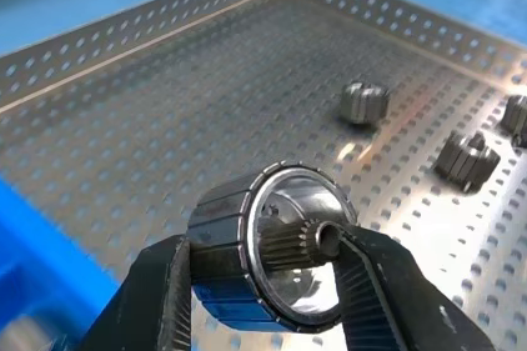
width of the metal roller seen at <467, 161>: 1.3 inches.
depth to the metal roller seen at <467, 161>: 12.4 inches.
